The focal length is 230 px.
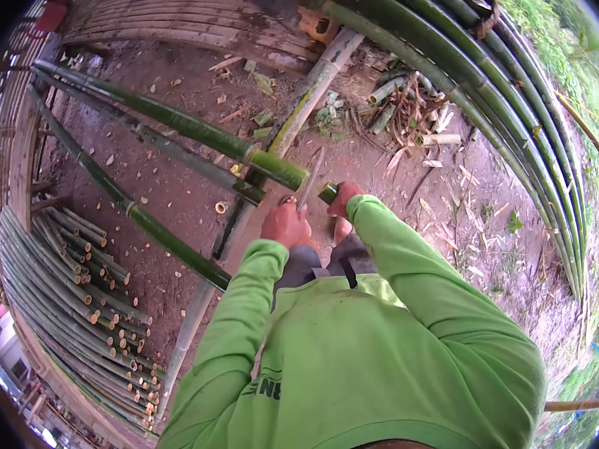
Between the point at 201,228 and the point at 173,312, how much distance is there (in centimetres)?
62.0

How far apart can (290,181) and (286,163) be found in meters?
0.04

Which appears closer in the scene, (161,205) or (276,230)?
(276,230)

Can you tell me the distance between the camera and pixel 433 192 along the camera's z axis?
119.7 cm

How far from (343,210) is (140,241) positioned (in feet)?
4.29

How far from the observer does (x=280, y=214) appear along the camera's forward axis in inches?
17.07

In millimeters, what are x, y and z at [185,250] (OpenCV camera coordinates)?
(-319, 73, 588)

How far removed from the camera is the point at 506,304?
4.570 feet

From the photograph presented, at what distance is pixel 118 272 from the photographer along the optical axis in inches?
40.21

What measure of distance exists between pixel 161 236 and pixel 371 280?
22.44 inches

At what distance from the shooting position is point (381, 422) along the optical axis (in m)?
0.12

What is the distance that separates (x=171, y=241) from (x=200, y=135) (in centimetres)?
30.0

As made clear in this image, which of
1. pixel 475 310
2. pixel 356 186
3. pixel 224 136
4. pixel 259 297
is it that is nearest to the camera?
pixel 475 310

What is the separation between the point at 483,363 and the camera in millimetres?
116

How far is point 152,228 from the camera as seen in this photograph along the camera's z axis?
1.851 ft

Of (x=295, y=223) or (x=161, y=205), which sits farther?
(x=161, y=205)

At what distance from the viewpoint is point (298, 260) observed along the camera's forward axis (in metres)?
0.73

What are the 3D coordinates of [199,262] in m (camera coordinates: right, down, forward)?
(-0.280, 0.105, 0.596)

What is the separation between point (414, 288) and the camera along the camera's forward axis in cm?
28.3

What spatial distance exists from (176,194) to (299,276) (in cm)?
93.9

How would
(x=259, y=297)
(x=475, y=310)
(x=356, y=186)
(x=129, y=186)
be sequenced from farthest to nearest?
1. (x=129, y=186)
2. (x=356, y=186)
3. (x=259, y=297)
4. (x=475, y=310)

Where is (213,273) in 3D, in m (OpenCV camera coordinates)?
(-0.241, 0.134, 0.602)
